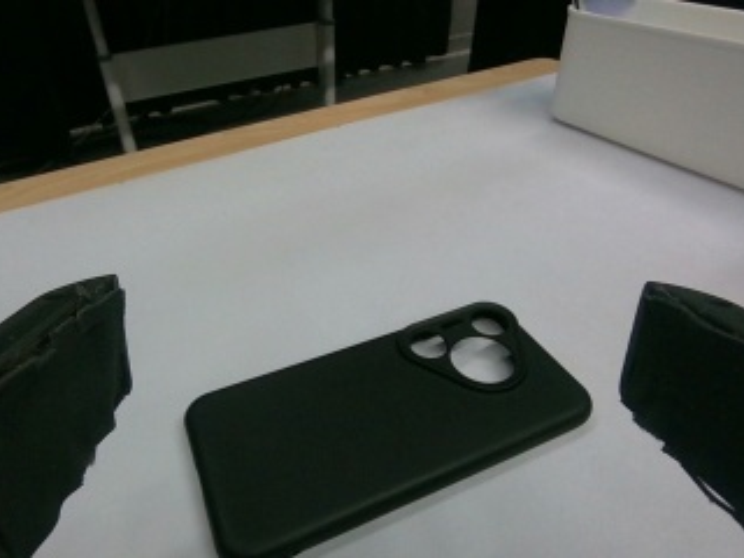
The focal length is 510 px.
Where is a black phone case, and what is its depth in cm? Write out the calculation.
Location: (384, 424)
Edge pixels: (203, 490), (564, 368)
Size in pixels = sqrt((564 - 203)^2 + (490 - 368)^2) = 381 px
Real size: about 16.2 cm
Distance from the camera = focal length * real size / size in pixels = 510 * 16.2 / 381 = 21.7 cm
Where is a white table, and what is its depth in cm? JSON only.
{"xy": [324, 245], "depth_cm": 32.4}
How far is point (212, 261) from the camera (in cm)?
31.3
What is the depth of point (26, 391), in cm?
6.3
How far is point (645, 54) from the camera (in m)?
0.379
